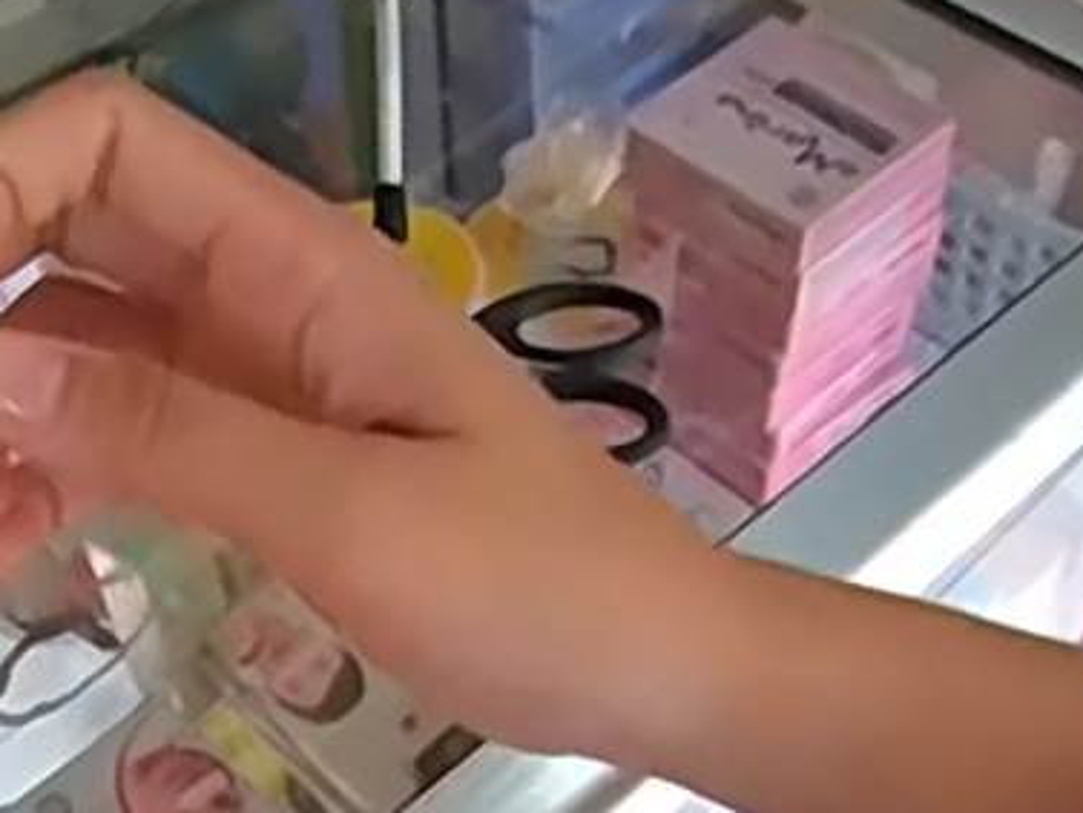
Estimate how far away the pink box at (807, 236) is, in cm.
63.5
